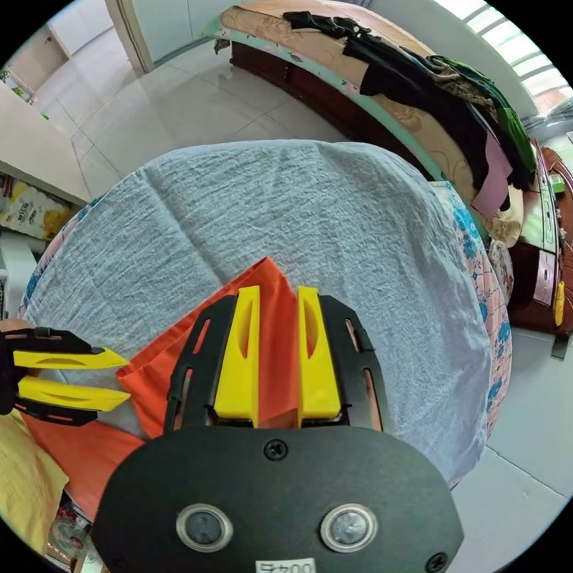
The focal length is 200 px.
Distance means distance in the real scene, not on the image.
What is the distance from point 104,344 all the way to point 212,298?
0.12 meters

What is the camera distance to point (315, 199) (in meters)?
0.17

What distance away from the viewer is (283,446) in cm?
4.4

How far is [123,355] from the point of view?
142 millimetres

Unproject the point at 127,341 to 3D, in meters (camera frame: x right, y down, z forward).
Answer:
(-0.145, 0.048, 0.143)

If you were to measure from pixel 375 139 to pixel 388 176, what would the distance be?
94.1 cm

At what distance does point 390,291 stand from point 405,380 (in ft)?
0.36

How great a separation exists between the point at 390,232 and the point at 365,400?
171mm

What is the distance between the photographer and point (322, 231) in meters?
0.17

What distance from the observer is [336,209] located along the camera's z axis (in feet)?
0.57

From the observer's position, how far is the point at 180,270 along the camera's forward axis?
5.99 inches

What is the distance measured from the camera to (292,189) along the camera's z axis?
0.546ft

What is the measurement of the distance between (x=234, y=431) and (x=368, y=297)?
0.543 ft

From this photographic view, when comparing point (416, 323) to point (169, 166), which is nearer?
point (169, 166)

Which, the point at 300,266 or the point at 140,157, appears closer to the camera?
the point at 300,266

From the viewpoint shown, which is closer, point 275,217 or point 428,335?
point 275,217

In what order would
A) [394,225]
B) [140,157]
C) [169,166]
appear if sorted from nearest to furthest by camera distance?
[169,166] < [394,225] < [140,157]

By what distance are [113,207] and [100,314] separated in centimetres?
10.2

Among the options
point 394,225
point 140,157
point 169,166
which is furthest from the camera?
point 140,157

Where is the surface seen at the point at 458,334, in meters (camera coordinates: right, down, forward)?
(0.224, 0.058, 0.198)

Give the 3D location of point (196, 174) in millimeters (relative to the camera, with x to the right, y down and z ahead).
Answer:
(-78, -99, 150)

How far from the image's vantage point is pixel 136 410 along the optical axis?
0.459ft

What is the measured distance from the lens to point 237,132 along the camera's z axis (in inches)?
32.29
